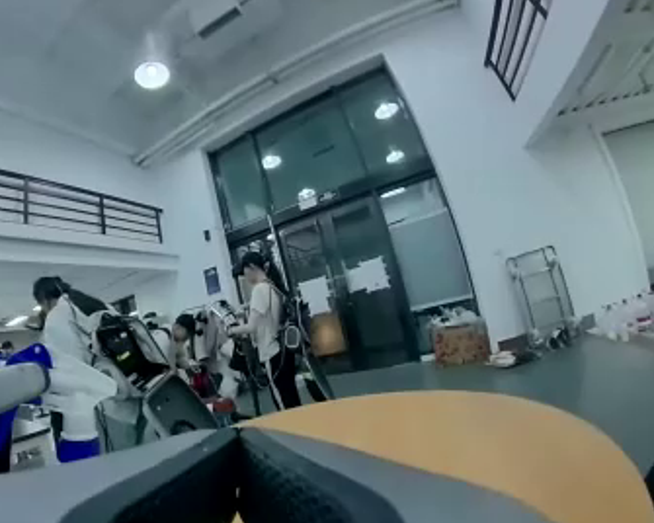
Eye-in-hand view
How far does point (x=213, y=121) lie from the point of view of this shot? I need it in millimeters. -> 3735 mm
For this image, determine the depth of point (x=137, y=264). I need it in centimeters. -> 325.6 cm
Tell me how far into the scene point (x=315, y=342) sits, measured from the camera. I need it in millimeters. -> 3509 mm
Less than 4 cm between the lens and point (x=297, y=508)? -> no
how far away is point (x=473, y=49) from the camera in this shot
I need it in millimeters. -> 2966 mm
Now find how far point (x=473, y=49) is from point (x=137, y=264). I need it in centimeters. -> 477.3 cm
